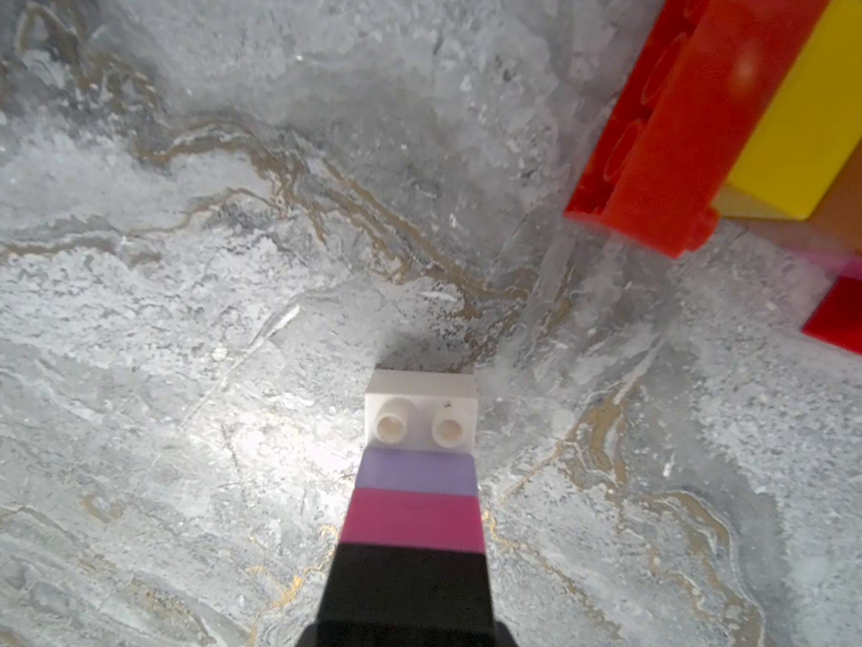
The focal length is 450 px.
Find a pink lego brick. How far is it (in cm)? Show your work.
Location: (390, 516)
Edge pixels: (347, 515), (481, 524)
Span in pixels = sqrt((481 - 347)^2 + (524 - 515)^2) = 134 px
True span: about 3.1 cm
Distance from the camera = focal length * true span / span in pixels = 450 * 3.1 / 134 = 10.4 cm
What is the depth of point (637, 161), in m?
0.081
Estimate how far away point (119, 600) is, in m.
0.167
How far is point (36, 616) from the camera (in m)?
0.172
